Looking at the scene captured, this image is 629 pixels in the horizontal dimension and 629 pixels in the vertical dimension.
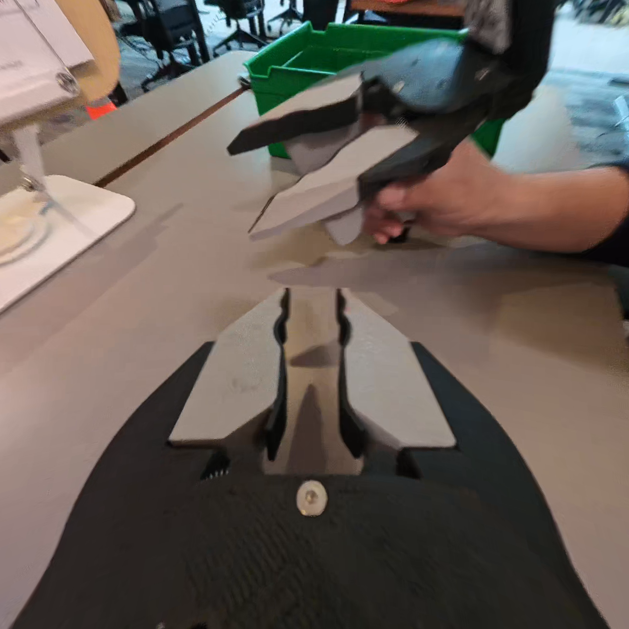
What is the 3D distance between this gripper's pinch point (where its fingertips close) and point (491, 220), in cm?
16.5

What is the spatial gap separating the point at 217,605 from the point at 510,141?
1.882 feet

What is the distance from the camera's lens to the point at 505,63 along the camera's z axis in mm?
139

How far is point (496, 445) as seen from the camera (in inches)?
2.47

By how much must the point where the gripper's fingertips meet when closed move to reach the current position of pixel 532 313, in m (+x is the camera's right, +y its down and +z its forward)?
(0.193, 0.014, 0.081)

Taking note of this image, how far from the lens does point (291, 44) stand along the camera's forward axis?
1.237 feet

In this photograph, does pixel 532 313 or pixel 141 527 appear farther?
pixel 532 313

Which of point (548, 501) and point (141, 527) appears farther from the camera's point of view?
point (548, 501)

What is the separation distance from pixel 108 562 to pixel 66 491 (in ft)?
0.602

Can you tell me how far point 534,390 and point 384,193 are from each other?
0.181 metres

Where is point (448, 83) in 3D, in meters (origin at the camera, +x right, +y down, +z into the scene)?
(0.072, -0.124, 0.142)

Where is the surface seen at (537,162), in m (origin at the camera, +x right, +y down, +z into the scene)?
(0.313, -0.214, 0.371)

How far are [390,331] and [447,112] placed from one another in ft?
0.406

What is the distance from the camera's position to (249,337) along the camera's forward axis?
0.096m

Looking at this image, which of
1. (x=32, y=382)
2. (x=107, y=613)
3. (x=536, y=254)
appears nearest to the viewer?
(x=107, y=613)

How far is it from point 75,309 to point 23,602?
0.194m

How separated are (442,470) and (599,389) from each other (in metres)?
0.232

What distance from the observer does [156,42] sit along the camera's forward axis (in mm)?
2090

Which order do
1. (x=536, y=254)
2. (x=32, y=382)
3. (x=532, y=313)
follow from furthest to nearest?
(x=536, y=254), (x=532, y=313), (x=32, y=382)

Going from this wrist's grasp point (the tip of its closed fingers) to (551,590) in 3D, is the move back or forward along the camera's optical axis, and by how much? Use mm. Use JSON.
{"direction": "back", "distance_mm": 111}

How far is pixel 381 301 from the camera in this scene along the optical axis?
241 millimetres

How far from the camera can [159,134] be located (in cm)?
42.4

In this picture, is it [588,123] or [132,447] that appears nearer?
[132,447]

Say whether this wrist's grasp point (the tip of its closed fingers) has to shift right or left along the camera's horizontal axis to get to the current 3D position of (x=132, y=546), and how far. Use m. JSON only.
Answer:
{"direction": "left", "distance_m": 0.030}

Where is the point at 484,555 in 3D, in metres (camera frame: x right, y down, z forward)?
(0.028, 0.039, 0.043)

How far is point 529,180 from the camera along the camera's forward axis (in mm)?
210

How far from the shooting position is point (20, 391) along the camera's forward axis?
0.196 meters
